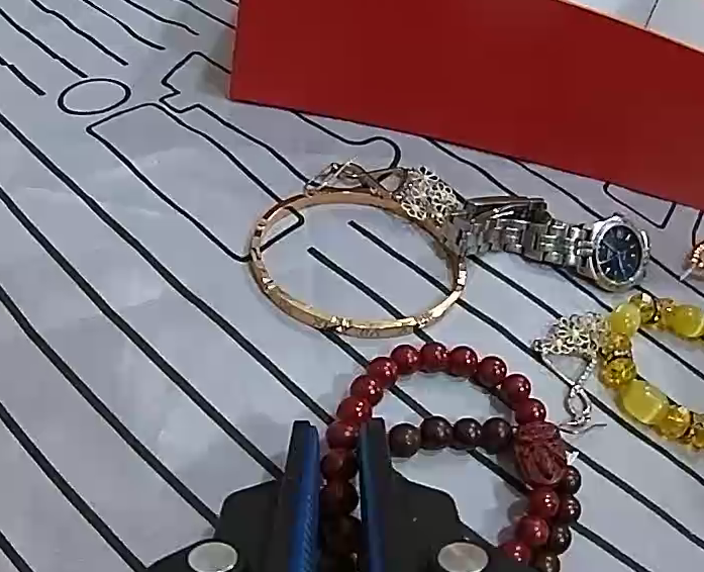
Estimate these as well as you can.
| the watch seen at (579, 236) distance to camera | 7.4 inches |
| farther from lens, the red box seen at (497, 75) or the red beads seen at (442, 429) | the red box |
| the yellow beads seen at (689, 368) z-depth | 6.9 inches |
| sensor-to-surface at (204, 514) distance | 4.8 inches |
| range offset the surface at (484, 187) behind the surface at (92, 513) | 3.7 inches |
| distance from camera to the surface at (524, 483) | 5.3 inches |
